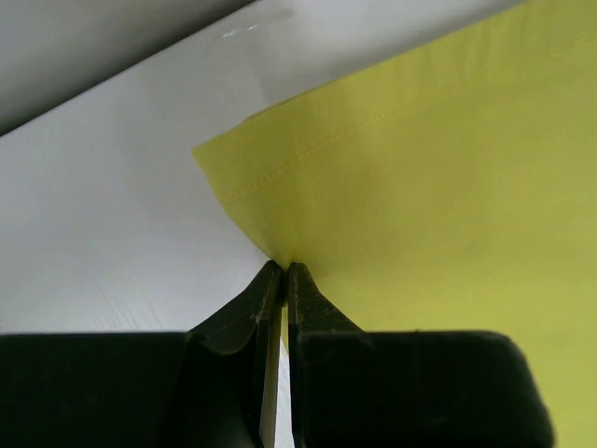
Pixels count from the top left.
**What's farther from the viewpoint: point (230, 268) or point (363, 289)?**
point (230, 268)

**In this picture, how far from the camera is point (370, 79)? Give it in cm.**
14

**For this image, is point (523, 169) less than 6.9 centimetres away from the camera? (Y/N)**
N

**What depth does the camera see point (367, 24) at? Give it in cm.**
15

